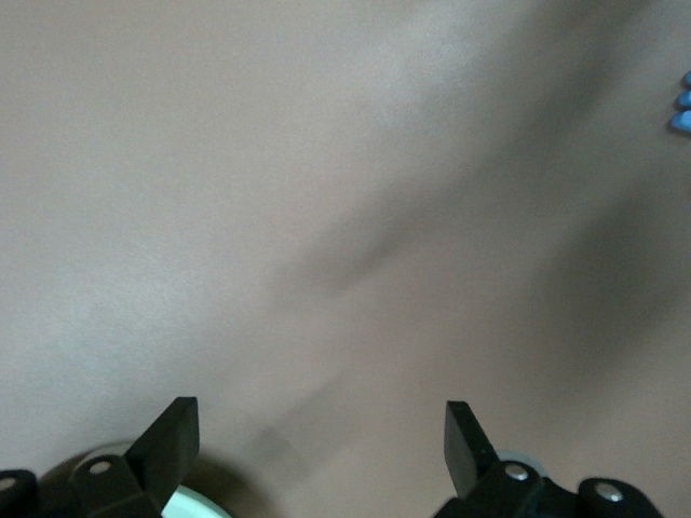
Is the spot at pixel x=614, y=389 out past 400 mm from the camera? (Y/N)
N
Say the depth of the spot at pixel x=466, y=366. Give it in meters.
0.280 m
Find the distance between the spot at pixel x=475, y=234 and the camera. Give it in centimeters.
26.8 cm
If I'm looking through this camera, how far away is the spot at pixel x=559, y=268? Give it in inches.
10.9 in
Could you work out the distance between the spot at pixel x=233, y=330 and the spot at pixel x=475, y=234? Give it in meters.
0.166 m
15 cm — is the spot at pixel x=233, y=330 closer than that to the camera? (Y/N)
N
